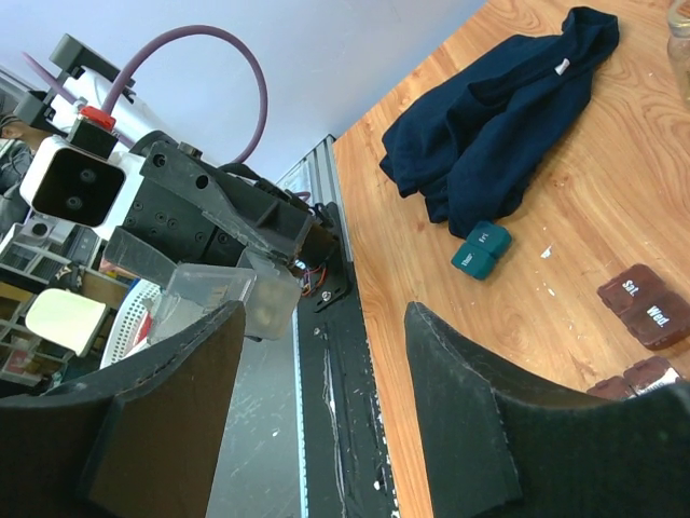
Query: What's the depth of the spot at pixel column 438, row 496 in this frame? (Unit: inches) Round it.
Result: 4
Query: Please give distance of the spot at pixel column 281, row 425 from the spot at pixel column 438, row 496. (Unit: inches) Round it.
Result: 19
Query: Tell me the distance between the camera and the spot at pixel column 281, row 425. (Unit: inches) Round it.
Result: 22
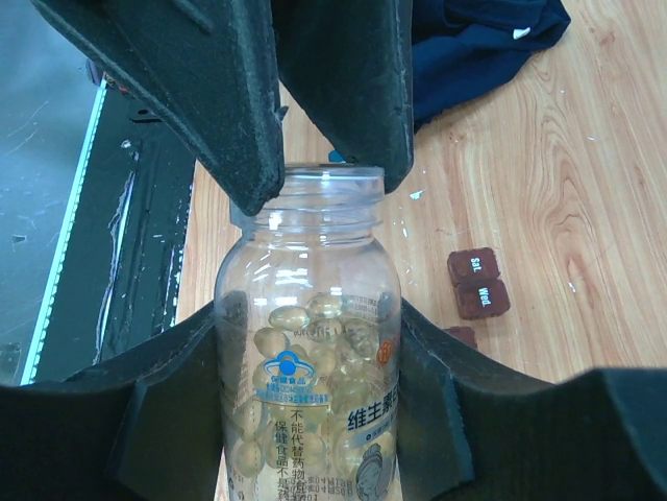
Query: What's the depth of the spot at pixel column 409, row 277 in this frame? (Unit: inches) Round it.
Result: 14
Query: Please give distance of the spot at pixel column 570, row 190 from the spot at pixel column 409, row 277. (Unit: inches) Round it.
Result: 7
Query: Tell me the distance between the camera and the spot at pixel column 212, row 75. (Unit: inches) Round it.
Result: 3
